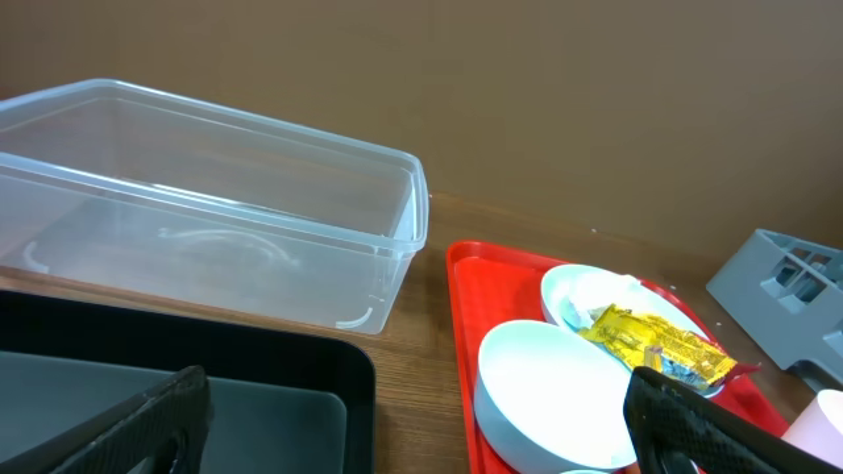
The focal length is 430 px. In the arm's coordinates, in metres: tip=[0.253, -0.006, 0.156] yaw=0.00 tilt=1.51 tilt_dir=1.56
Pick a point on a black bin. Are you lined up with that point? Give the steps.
Black bin: pixel (264, 382)
Going straight down, the gripper lands: below the image
Offset right in the image ≈ -0.060 m
Offset up in the image ≈ 0.127 m
Image right, in the arm's axes = (cos(yaw), sin(yaw)) = (cos(0.00), sin(0.00)) = (1.000, 0.000)
Image up, in the arm's axes = (-sin(yaw), cos(yaw)) = (0.000, 1.000)
Move = offset right · image right + offset up · image up = -0.060 · (1.000, 0.000) + 0.127 · (0.000, 1.000) = (-0.060, 0.127) m
Target = tip + move = (0.253, -0.006) + (-0.060, 0.127) = (0.193, 0.121) m
Length of the move = √((-0.060)² + 0.127²) = 0.140 m
Lined up (within 0.02 m)? 0.140 ≥ 0.02, so no
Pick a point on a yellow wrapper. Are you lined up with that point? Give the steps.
Yellow wrapper: pixel (653, 339)
Going straight down, the gripper lands: below the image
Offset right in the image ≈ 0.238 m
Offset up in the image ≈ 0.207 m
Image right, in the arm's axes = (cos(yaw), sin(yaw)) = (cos(0.00), sin(0.00)) = (1.000, 0.000)
Image up, in the arm's axes = (-sin(yaw), cos(yaw)) = (0.000, 1.000)
Move = offset right · image right + offset up · image up = 0.238 · (1.000, 0.000) + 0.207 · (0.000, 1.000) = (0.238, 0.207) m
Target = tip + move = (0.253, -0.006) + (0.238, 0.207) = (0.491, 0.201) m
Length of the move = √(0.238² + 0.207²) = 0.315 m
Lined up (within 0.02 m)? 0.315 ≥ 0.02, so no
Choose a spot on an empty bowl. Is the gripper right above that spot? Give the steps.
Empty bowl: pixel (553, 382)
Going straight down, the gripper lands: below the image
Offset right in the image ≈ 0.148 m
Offset up in the image ≈ 0.165 m
Image right, in the arm's axes = (cos(yaw), sin(yaw)) = (cos(0.00), sin(0.00)) = (1.000, 0.000)
Image up, in the arm's axes = (-sin(yaw), cos(yaw)) = (0.000, 1.000)
Move = offset right · image right + offset up · image up = 0.148 · (1.000, 0.000) + 0.165 · (0.000, 1.000) = (0.148, 0.165) m
Target = tip + move = (0.253, -0.006) + (0.148, 0.165) = (0.401, 0.159) m
Length of the move = √(0.148² + 0.165²) = 0.222 m
Lined up (within 0.02 m)? 0.222 ≥ 0.02, so no
